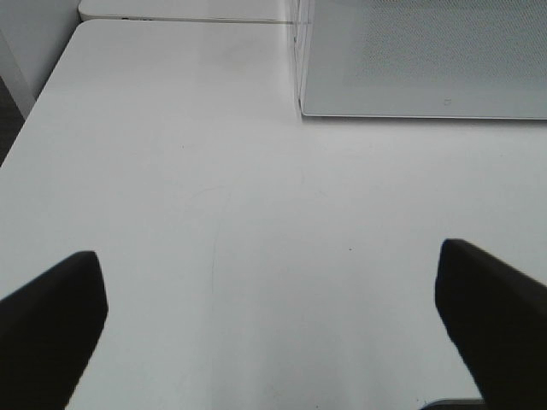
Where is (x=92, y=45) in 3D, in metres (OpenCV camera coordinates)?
(-0.272, -0.214, 0.646)

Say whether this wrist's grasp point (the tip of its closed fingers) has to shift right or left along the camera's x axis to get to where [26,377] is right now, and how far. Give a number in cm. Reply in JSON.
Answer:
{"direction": "left", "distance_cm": 4.9}

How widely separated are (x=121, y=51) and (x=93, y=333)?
23.74 inches

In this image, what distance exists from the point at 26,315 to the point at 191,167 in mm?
406

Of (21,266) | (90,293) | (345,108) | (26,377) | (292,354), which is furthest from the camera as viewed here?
(345,108)

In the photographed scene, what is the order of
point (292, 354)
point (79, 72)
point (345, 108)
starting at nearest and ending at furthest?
point (292, 354) → point (345, 108) → point (79, 72)

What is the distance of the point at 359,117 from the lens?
54.9 cm

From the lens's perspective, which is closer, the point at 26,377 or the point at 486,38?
the point at 26,377

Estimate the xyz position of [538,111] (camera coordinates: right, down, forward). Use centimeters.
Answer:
(33.3, -9.3, 53.1)

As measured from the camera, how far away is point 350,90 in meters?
0.498

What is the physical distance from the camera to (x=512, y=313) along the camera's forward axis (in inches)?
3.53

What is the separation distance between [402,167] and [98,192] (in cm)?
34.3

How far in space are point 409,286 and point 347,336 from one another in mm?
80

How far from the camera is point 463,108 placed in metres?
0.525

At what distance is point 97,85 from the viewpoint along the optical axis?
0.581 meters

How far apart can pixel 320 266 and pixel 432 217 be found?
13.7cm

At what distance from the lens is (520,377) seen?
8.7 cm

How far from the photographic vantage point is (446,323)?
0.118 meters

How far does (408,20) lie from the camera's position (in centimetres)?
43.7

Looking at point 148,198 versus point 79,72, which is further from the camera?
point 79,72

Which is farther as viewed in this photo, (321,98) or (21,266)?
(321,98)

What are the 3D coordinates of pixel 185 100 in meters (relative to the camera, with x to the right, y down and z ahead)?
(-0.115, -0.115, 0.567)

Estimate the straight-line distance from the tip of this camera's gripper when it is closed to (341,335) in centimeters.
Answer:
26.7

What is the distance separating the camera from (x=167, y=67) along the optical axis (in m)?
0.614

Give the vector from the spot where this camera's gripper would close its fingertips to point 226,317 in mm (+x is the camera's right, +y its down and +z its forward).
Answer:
(-39, 83, 249)

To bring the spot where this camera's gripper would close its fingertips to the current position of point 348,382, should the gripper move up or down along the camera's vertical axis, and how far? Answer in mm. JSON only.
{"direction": "down", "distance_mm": 124}

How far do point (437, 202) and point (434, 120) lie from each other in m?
0.140
